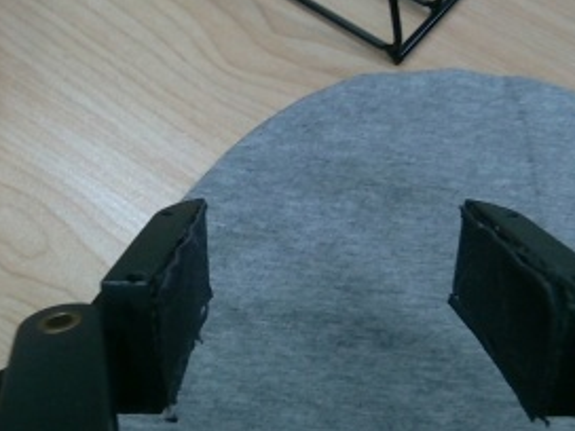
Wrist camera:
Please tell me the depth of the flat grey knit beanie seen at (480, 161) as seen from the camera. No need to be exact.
around 6 in
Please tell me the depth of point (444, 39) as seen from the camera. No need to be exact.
around 7 in
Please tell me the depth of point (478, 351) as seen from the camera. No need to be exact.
around 5 in
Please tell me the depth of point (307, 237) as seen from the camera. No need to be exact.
around 6 in
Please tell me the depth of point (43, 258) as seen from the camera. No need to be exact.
around 6 in
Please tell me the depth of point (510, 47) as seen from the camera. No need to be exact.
around 7 in
